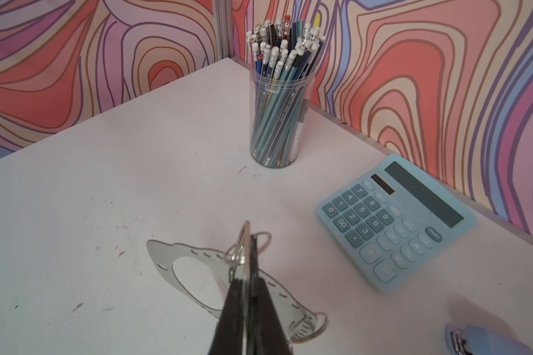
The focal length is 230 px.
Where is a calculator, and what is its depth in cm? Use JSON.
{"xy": [392, 218], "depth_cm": 29.0}
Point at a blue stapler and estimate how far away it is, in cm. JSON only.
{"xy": [476, 345], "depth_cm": 20.8}
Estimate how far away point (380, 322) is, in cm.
24.2
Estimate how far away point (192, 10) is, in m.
0.546
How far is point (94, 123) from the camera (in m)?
0.457
